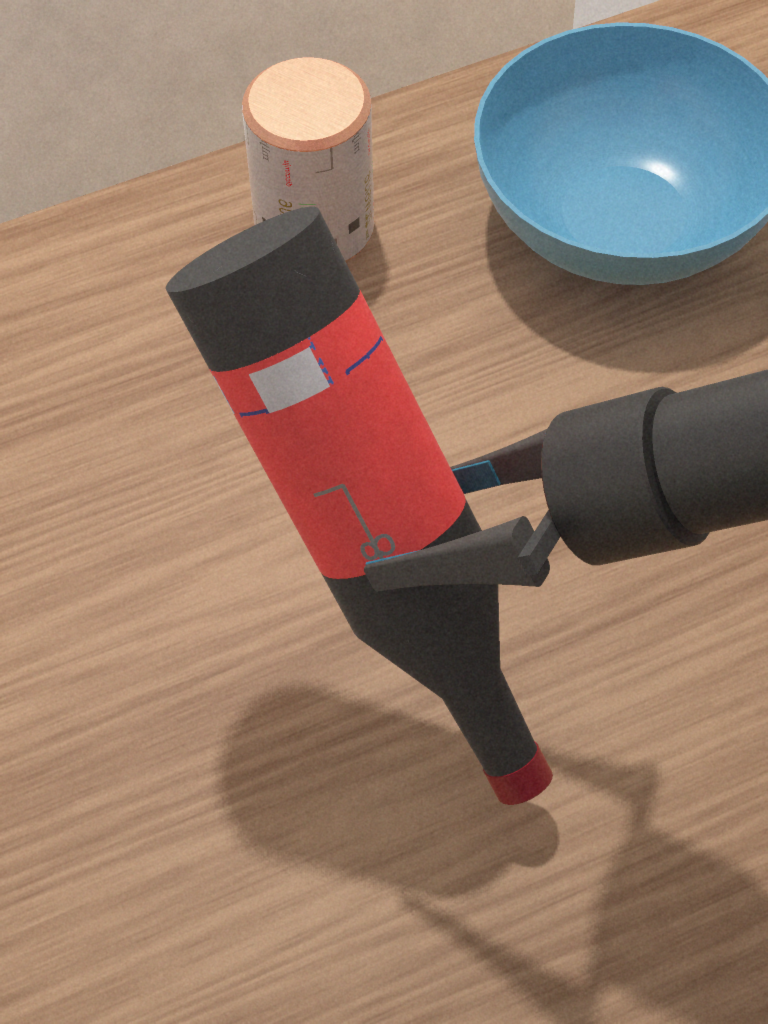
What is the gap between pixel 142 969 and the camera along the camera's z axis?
89.3 centimetres

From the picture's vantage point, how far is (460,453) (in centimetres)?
105.4

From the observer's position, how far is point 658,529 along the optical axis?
2.492 ft

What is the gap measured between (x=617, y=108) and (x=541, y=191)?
7.7cm

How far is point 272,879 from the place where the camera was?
917mm

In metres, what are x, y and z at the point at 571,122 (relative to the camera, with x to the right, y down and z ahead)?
(0.118, -0.246, 1.167)

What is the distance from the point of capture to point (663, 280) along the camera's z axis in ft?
3.52

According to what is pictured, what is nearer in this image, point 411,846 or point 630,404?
point 630,404

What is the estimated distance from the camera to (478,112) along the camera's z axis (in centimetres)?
110.2

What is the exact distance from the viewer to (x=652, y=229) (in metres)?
1.14

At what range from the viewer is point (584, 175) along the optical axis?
45.80 inches

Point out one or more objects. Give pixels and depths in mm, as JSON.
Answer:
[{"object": "bottle", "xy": [355, 466], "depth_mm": 810}, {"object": "bowl", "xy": [627, 151], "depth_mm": 1171}]

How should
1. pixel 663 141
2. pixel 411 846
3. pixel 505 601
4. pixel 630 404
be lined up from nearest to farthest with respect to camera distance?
pixel 630 404 < pixel 411 846 < pixel 505 601 < pixel 663 141

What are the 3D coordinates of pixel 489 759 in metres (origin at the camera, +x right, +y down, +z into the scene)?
(0.051, 0.120, 0.893)

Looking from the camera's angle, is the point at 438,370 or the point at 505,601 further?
the point at 438,370

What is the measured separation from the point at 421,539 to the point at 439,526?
0.43 inches

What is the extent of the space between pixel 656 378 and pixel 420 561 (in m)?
0.33

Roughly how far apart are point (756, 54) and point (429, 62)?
41.2 cm
